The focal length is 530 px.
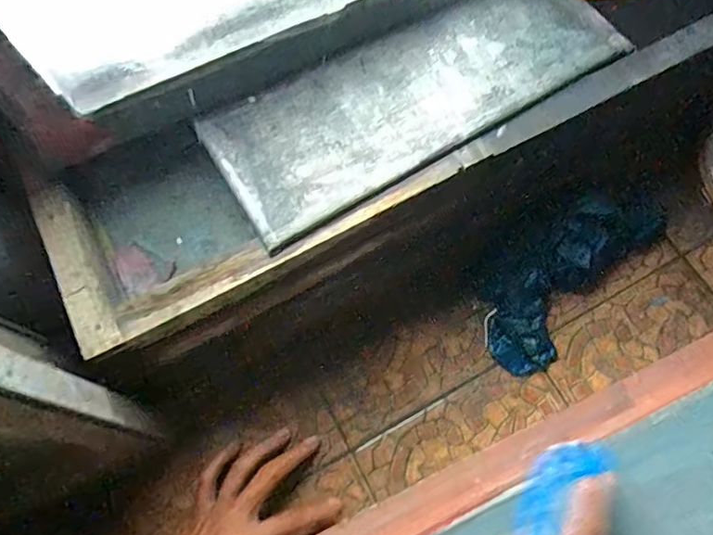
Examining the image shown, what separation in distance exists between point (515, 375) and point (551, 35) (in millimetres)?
328

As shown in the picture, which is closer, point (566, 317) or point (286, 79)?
point (286, 79)

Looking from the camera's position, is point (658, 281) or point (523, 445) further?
point (658, 281)

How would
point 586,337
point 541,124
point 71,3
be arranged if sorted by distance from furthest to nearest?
point 586,337, point 541,124, point 71,3

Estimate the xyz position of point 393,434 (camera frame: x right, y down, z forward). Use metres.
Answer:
(0.035, 0.154, 0.489)

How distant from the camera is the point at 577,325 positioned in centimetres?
51.6

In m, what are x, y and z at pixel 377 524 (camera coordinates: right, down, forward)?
(0.019, 0.213, 0.442)

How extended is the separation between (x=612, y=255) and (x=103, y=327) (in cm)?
47.7

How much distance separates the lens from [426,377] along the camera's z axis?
506 mm

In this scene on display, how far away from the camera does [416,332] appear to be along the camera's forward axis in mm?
521

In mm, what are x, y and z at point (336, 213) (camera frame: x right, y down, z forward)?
(-16, -43, 423)

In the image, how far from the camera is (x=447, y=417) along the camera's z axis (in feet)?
1.611

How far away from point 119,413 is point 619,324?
0.458 metres

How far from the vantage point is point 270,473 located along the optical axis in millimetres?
455

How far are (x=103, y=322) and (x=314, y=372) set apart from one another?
19.2 cm

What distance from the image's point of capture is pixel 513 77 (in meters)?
0.467

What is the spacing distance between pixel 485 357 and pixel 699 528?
0.720 feet

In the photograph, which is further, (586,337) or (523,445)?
(586,337)

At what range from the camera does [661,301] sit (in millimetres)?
523

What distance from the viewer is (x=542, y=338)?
503 mm

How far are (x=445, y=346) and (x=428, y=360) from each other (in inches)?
0.85

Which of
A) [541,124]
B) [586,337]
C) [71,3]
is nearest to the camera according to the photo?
[71,3]

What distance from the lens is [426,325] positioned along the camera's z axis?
1.711 ft
